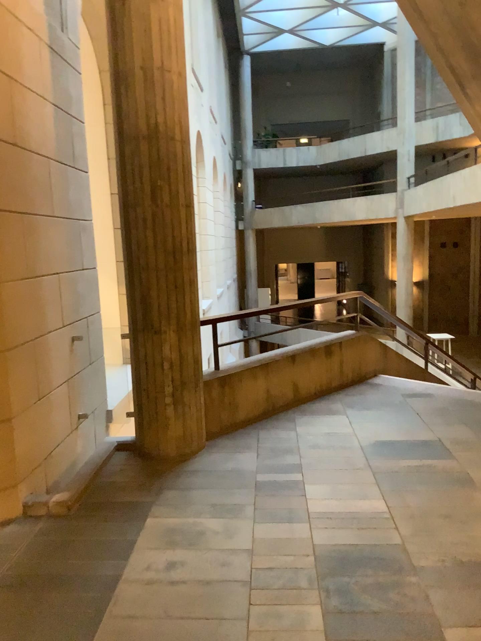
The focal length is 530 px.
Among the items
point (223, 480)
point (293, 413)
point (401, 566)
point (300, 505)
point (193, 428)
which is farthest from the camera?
point (293, 413)

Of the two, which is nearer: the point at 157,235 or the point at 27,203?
the point at 27,203

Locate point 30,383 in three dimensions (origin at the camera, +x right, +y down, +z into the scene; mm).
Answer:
(-1251, 416, 3182)

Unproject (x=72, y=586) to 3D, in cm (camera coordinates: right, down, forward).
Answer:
(-75, 123, 241)

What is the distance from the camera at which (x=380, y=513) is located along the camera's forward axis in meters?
2.94

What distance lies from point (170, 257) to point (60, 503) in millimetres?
1684

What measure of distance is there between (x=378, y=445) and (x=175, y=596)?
80.2 inches

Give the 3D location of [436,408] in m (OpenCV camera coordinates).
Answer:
(1.70, 0.82, 4.62)

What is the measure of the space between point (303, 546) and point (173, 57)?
3.07 meters

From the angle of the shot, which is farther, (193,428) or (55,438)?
(193,428)

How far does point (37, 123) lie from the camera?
3.36 m

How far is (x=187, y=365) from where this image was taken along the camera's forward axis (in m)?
3.79

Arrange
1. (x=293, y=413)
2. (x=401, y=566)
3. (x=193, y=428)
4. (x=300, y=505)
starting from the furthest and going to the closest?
(x=293, y=413), (x=193, y=428), (x=300, y=505), (x=401, y=566)

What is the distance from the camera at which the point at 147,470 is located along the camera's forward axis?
11.8ft

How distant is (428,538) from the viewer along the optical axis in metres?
2.69

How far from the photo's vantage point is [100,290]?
4.57 metres

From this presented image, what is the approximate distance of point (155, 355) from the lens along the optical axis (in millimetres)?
3719

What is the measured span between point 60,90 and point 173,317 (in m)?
1.80

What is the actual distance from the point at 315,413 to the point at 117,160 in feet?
8.74

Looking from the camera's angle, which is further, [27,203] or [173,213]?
[173,213]

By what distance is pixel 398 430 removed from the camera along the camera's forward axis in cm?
415

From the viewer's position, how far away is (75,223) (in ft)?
13.1

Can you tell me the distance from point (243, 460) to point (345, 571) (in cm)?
137
